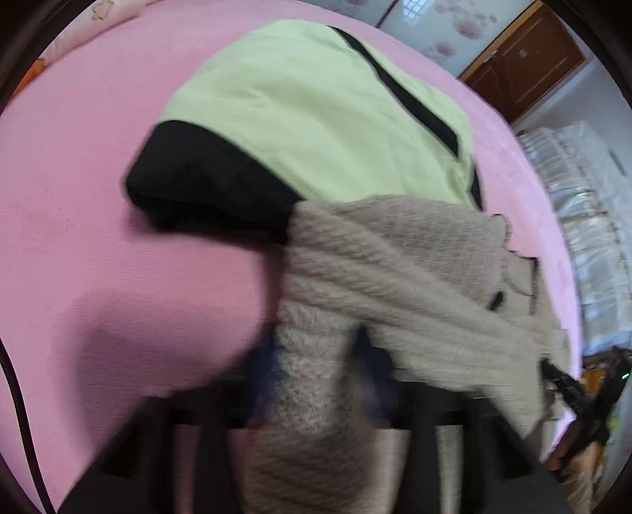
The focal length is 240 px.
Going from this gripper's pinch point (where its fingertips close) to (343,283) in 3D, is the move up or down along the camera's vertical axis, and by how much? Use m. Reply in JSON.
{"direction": "up", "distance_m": 0.029}

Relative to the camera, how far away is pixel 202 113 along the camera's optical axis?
3.47 inches

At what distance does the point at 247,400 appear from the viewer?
0.067m

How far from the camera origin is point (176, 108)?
0.087 m

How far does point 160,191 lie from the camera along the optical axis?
0.079 m

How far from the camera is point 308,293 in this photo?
101 mm

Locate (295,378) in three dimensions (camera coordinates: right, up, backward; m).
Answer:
(-0.008, -0.045, -0.093)

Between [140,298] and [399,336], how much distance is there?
0.129 metres

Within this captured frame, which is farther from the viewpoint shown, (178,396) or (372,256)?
(372,256)

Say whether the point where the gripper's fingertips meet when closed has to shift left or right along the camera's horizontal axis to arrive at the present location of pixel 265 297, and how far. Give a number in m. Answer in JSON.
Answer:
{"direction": "left", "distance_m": 0.024}

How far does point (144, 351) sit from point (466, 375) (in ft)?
0.637

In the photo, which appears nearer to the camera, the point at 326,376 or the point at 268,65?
the point at 326,376

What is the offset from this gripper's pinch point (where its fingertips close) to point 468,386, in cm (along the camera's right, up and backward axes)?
(11.1, -5.0, -0.5)

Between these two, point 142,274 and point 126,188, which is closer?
point 126,188

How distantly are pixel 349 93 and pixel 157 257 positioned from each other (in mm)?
167

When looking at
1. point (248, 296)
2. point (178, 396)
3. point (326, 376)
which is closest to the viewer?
point (178, 396)

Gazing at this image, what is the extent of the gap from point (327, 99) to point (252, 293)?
0.421 ft

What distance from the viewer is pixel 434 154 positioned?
18.4 cm

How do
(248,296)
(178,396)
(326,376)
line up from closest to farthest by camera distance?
(178,396) < (326,376) < (248,296)

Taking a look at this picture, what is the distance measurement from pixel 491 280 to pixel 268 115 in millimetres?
185

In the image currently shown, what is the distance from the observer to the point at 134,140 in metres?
0.116

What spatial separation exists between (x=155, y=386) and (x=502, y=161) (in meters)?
0.713

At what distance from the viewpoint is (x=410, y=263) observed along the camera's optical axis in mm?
114

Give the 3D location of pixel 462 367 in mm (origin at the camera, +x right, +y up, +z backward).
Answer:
(100, -67, -134)

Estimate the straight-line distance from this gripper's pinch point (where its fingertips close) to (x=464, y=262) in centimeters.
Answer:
10.2

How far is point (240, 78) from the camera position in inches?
4.09

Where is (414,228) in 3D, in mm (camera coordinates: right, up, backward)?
(49, 20, -114)
